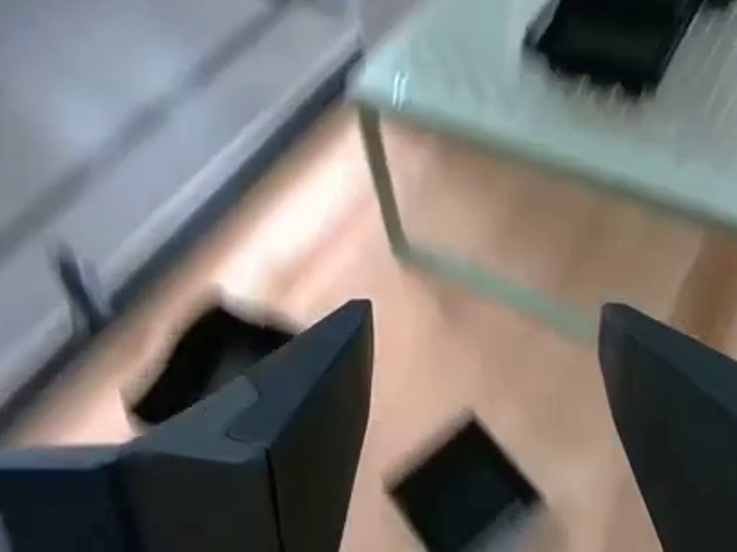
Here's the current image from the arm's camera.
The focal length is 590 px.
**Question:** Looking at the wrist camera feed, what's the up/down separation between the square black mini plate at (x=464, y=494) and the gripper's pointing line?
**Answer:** A correction of 182 millimeters down.

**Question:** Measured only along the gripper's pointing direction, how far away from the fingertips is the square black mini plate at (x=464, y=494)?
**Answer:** It's 148 millimeters.

